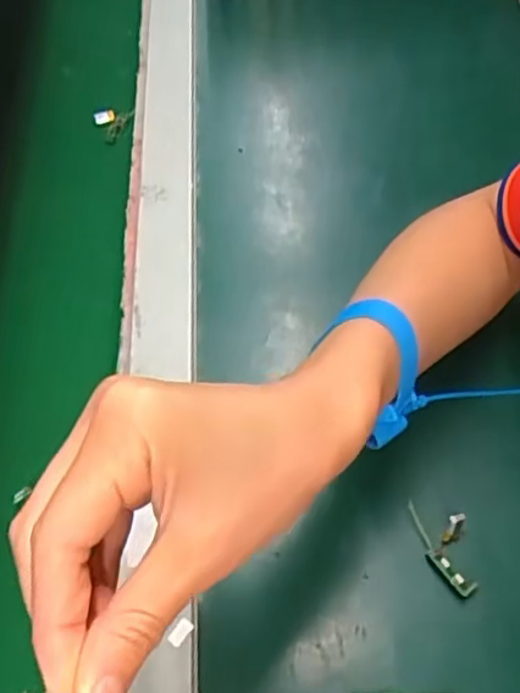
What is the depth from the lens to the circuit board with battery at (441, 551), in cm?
36.9
